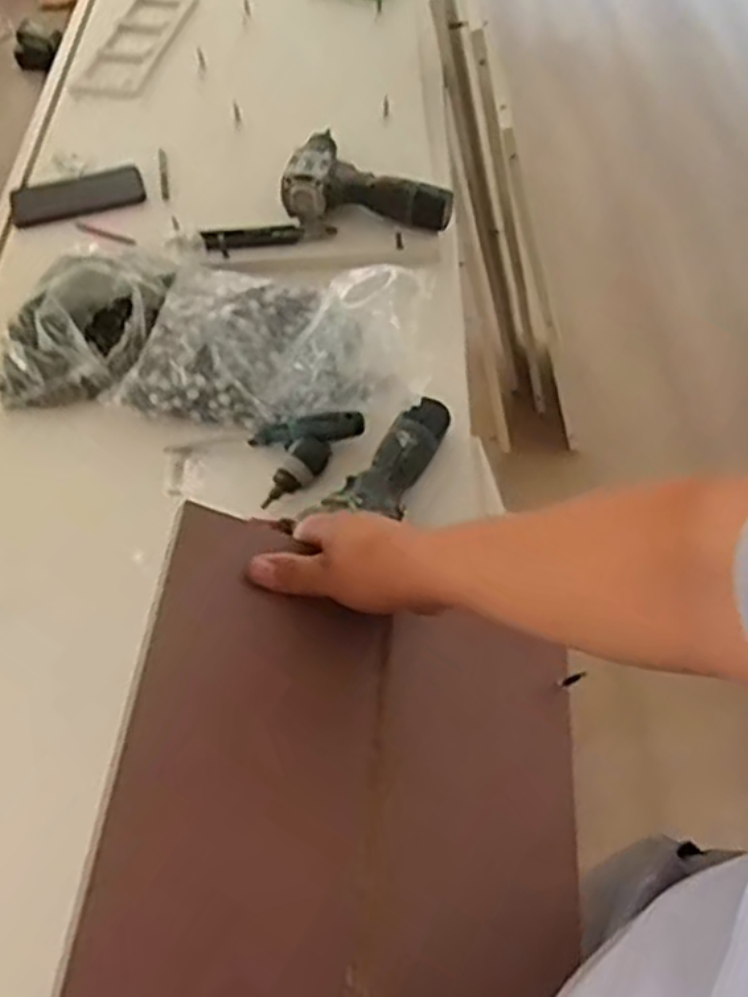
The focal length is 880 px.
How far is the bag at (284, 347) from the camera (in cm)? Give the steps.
Endpoints: (140, 351), (413, 349)
Real size: about 29.4 cm
Size in the image = sqrt((413 - 140)^2 + (351 - 349)^2) = 273 px
Distance from the camera = focal length * real size / size in the image = 880 * 29.4 / 273 = 94.8 cm
